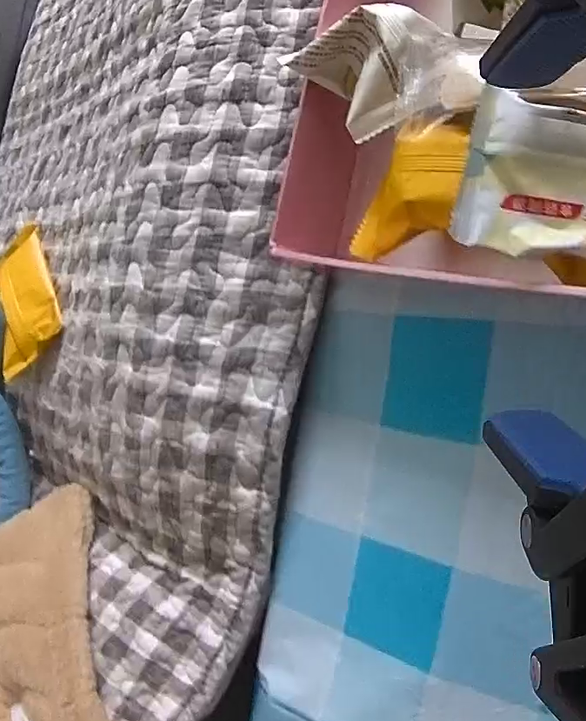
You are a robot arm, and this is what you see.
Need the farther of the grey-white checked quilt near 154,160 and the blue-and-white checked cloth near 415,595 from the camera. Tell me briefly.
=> Farther: the grey-white checked quilt
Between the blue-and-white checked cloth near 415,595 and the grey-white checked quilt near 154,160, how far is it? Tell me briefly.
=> approx 28.9 cm
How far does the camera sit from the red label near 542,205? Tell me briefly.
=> Around 20.6 cm.
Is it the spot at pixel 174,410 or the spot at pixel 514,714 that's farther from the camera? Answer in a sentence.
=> The spot at pixel 174,410 is farther.
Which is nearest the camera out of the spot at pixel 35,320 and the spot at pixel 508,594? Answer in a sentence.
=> The nearer one is the spot at pixel 508,594.
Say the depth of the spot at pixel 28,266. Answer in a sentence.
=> The spot at pixel 28,266 sits about 50.7 cm away.
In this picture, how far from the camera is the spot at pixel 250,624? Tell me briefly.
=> Estimated at 35.3 cm.
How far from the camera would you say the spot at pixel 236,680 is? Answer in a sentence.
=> I'd say 36.4 cm.
